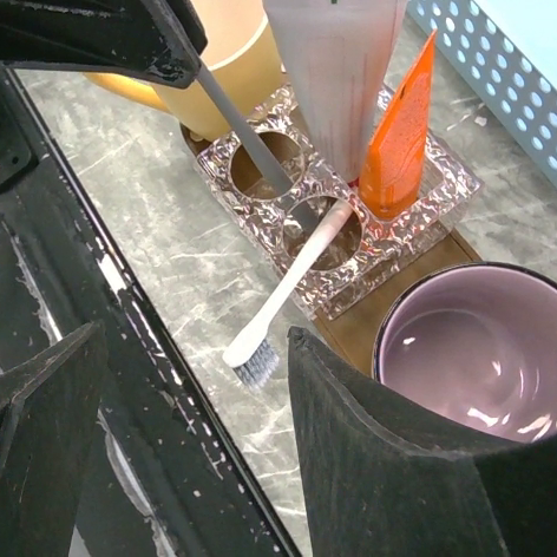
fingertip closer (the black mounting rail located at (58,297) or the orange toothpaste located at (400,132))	orange toothpaste
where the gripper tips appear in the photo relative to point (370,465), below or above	above
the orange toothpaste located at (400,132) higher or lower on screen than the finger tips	higher
